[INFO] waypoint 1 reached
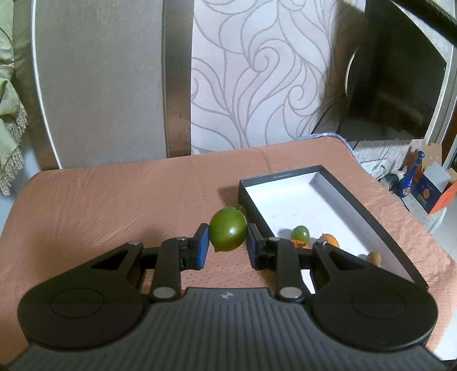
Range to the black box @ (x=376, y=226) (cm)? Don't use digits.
twenty-seven centimetres
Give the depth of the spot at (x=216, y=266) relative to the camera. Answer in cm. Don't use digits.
twenty-five centimetres
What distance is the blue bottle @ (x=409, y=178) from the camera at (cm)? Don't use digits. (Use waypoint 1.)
ninety-three centimetres
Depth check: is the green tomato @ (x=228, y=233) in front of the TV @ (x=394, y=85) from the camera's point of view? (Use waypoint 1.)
yes
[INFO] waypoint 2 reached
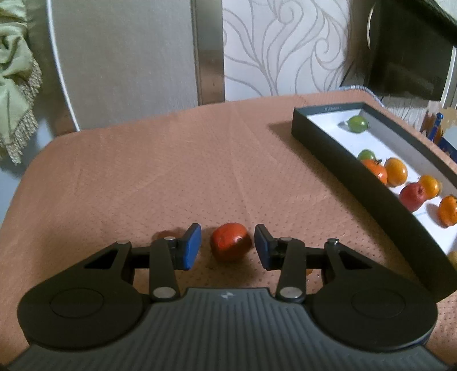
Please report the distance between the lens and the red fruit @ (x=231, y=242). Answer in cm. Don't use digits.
fifteen centimetres
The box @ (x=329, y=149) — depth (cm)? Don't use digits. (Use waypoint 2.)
twenty-three centimetres
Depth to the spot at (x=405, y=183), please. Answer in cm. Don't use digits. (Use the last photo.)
twenty-two centimetres
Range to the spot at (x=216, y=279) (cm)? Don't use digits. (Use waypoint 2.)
fifteen centimetres
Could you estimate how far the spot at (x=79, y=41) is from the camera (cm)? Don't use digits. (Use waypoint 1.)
twenty-six centimetres
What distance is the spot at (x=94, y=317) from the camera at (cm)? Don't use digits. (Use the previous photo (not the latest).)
four centimetres
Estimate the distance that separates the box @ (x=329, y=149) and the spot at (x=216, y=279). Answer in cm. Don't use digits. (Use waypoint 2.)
nineteen centimetres
